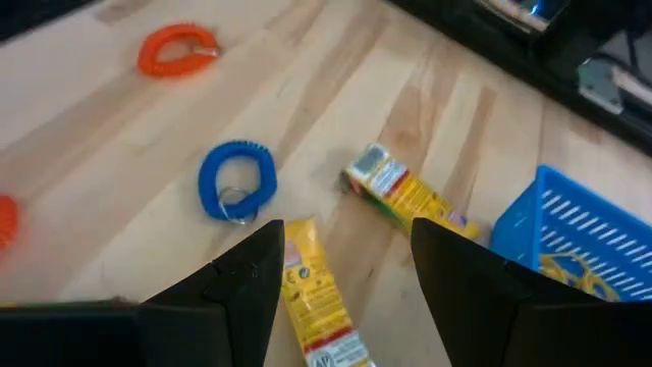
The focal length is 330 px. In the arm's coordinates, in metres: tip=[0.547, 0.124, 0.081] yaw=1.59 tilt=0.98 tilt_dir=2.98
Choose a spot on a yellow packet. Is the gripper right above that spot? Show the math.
Yellow packet: at (333, 348)
Going straight down, the gripper lands at: (313, 290)
Error right in the picture ≈ 0.011 m
Error up in the picture ≈ -0.025 m
Picture right, in the arm's axes = (cos(yaw), sin(yaw)) = (cos(1.59), sin(1.59)) = (-0.019, 1.000)
Picture up, in the arm's axes = (-sin(yaw), cos(yaw)) = (-1.000, -0.019)
Move = error right × picture right + error up × picture up = 0.011 × (-0.019, 1.000) + (-0.025) × (-1.000, -0.019) = (0.025, 0.011) m
New position = tip + move = (0.547, 0.124) + (0.025, 0.011) = (0.572, 0.135) m
Length of the move = √(0.025² + 0.011²) = 0.027 m
Lined up (within 0.02 m)? 0.027 ≥ 0.02, so no
